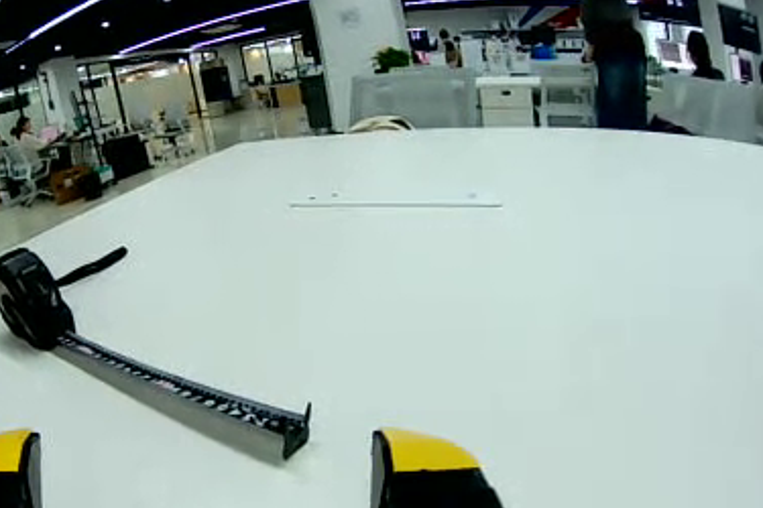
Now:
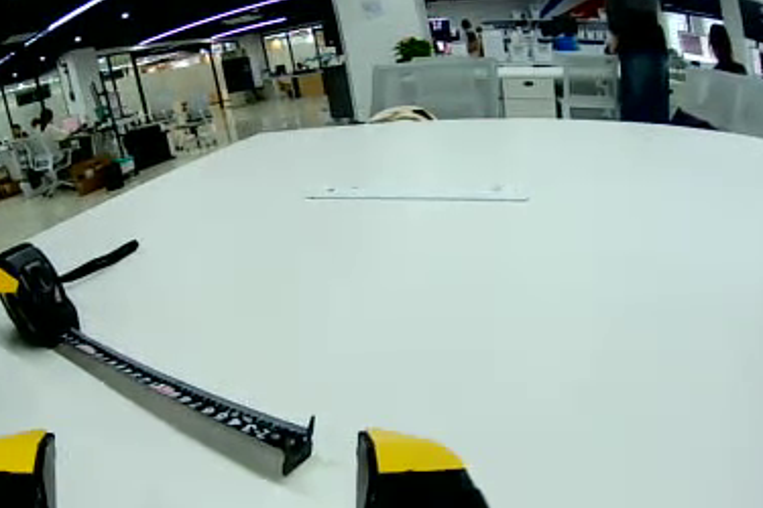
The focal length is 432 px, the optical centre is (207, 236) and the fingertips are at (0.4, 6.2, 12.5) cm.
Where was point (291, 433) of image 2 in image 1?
[289, 420]
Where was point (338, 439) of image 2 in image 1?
[334, 425]
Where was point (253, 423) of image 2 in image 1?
[252, 413]
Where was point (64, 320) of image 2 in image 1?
[60, 322]
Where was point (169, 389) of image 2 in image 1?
[169, 384]
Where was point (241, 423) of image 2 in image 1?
[240, 413]
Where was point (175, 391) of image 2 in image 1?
[175, 386]
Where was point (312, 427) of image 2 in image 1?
[308, 414]
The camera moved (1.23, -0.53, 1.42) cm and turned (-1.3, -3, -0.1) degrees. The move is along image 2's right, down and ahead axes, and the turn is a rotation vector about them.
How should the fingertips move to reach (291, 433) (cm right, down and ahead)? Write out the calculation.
Match in image 1: (289, 420)
Lens distortion: too large to triangulate
Depth by eye ≈ 19.3 cm
Right of the camera ≈ 4.1 cm
Down from the camera ≈ 9.7 cm
From the fingertips = (right, down, depth) − fingertips = (4.1, 9.7, 19.3) − (0.4, 6.2, 12.5) = (3.7, 3.5, 6.8) cm
If I closed now, would that point be between the fingertips? no
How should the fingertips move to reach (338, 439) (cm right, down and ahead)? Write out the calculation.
Match in image 1: (334, 425)
Lens distortion: too large to triangulate
Depth by eye ≈ 19.8 cm
Right of the camera ≈ 6.8 cm
Down from the camera ≈ 10.5 cm
From the fingertips = (right, down, depth) − fingertips = (6.8, 10.5, 19.8) − (0.4, 6.2, 12.5) = (6.4, 4.3, 7.3) cm
If I closed now, would that point be between the fingertips? no
